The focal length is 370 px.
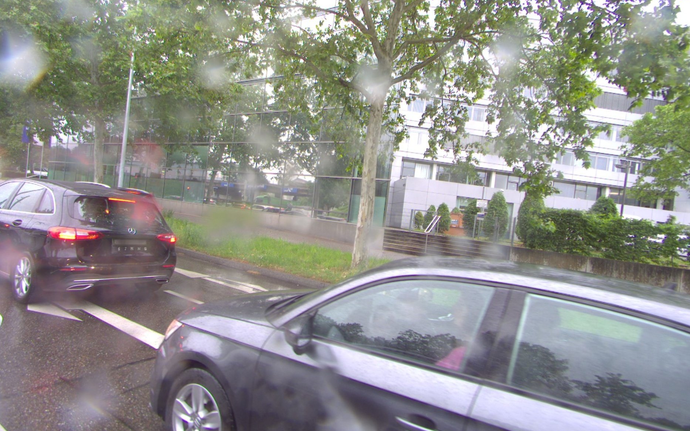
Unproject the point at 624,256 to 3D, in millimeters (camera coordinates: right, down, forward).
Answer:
(10954, 1559, 14304)

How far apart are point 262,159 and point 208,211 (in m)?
9.27

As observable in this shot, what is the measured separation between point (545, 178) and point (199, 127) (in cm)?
1828

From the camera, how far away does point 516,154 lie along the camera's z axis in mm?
8546

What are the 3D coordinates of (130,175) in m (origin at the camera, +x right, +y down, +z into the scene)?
(-19.25, -3.43, 32.92)

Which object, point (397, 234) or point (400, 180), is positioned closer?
point (397, 234)

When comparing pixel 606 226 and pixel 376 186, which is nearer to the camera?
pixel 376 186

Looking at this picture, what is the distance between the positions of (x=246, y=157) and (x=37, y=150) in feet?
155

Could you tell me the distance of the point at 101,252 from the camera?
15.4 feet

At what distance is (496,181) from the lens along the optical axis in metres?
49.3

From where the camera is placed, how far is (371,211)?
10.0 metres

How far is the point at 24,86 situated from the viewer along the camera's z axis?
19325 mm

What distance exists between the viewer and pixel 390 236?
2008cm

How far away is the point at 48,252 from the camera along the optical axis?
426cm

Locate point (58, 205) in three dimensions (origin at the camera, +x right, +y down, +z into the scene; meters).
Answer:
(-3.53, -0.12, 4.50)

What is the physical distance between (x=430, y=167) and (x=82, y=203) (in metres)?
43.7

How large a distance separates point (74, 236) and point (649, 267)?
17460 millimetres

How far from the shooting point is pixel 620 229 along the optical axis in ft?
47.2

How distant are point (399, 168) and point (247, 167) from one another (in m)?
17.5

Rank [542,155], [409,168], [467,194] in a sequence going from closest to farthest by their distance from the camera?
1. [542,155]
2. [467,194]
3. [409,168]

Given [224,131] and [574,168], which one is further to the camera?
[574,168]

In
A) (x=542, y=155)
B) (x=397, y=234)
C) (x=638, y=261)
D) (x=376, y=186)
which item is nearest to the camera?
(x=542, y=155)

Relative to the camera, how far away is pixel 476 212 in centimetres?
2323
